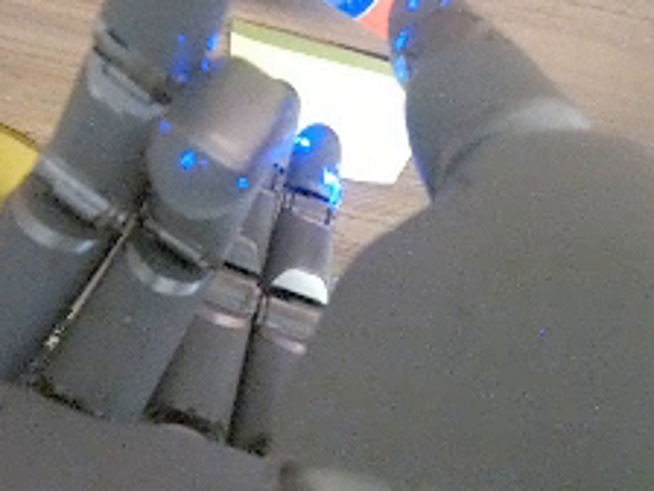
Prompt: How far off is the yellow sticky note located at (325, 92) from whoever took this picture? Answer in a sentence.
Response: The camera is 9.3 inches from the yellow sticky note located at (325, 92).

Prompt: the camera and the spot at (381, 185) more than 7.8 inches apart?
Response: Yes.

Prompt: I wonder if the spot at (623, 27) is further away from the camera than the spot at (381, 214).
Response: No.

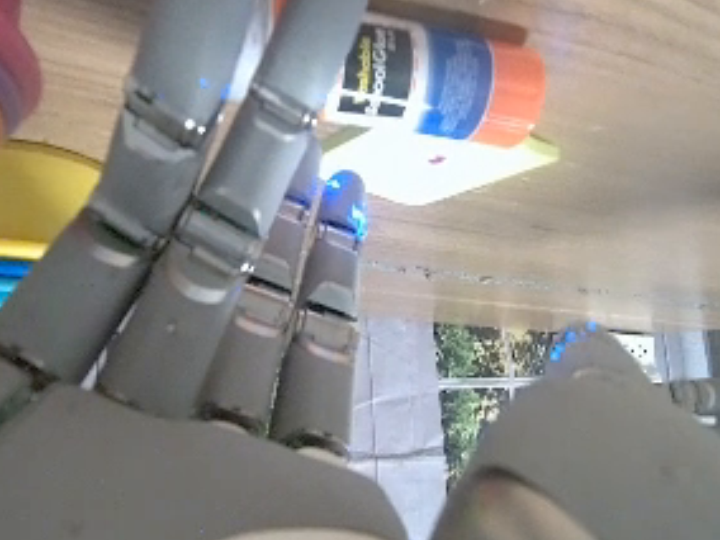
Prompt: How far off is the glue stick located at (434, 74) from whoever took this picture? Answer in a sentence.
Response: The camera is 5.9 inches from the glue stick located at (434, 74).

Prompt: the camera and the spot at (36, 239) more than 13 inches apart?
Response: No.

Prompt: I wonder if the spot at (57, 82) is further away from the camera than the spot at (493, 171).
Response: No.

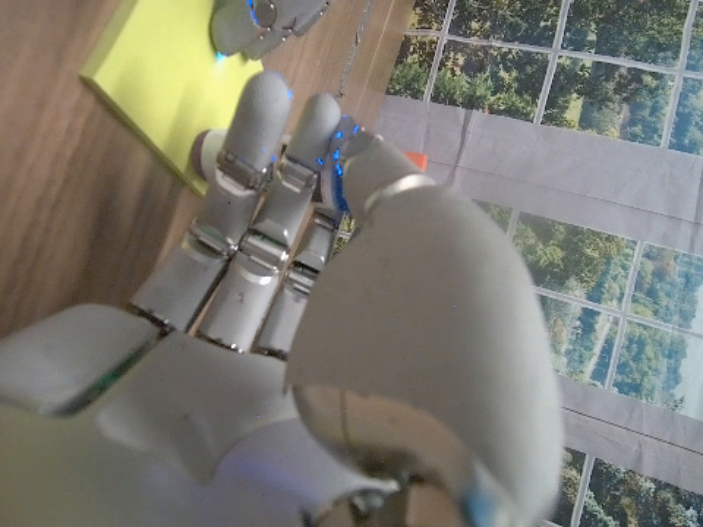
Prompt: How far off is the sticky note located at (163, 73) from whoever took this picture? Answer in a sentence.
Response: The camera is 4.7 inches from the sticky note located at (163, 73).

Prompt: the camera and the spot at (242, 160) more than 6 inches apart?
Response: No.

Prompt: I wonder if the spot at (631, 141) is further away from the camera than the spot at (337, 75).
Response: Yes.

